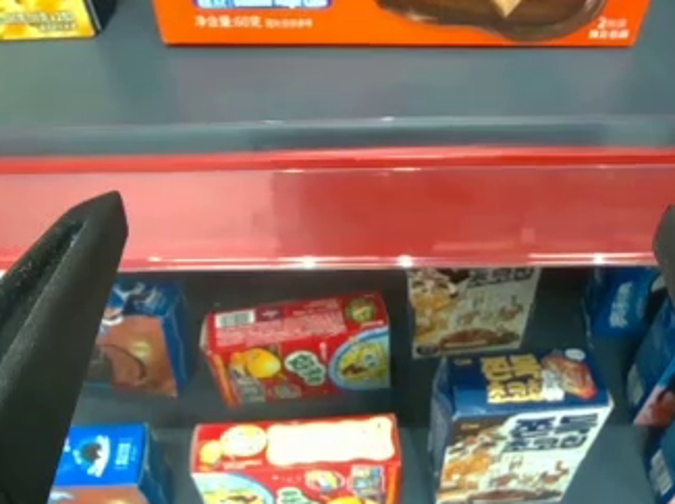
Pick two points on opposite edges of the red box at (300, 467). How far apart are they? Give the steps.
Actual size: about 14.2 cm
Edge pixels: (192, 474), (399, 462)
Size in pixels = sqrt((399 - 192)^2 + (474 - 462)^2) = 207 px
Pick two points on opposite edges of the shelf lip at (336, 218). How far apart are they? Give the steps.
Actual size: about 3.6 cm
Edge pixels: (335, 150), (337, 266)
Size in pixels = sqrt((337 - 335)^2 + (266 - 150)^2) = 116 px
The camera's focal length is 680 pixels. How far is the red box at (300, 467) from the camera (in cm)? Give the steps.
Distance from the camera = focal length * actual size / size in pixels = 680 * 14.2 / 207 = 46.6 cm
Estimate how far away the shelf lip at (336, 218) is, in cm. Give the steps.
Distance from the camera = focal length * actual size / size in pixels = 680 * 3.6 / 116 = 21.1 cm
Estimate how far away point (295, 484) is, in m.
0.476
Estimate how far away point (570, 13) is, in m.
0.238
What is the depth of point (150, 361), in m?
0.563
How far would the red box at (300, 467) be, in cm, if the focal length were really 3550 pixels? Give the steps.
Distance from the camera = focal length * actual size / size in pixels = 3550 * 14.2 / 207 = 243.5 cm
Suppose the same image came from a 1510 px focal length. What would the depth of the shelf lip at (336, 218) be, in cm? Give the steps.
Distance from the camera = focal length * actual size / size in pixels = 1510 * 3.6 / 116 = 46.9 cm
